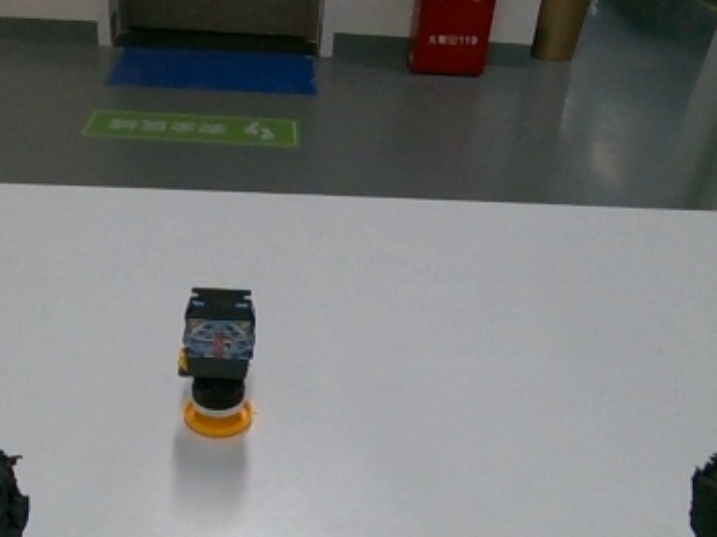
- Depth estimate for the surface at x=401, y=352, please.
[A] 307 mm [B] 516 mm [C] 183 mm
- [B]
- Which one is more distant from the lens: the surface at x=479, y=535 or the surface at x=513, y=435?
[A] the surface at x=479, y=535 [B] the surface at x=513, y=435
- [B]
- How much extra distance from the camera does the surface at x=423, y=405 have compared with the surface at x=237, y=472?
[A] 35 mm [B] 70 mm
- [B]
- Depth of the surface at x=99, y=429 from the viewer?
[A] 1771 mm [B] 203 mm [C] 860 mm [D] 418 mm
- [D]
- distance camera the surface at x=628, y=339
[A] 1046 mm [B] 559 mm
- [B]
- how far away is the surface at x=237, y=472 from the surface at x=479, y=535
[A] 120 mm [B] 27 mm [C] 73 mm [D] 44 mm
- [A]
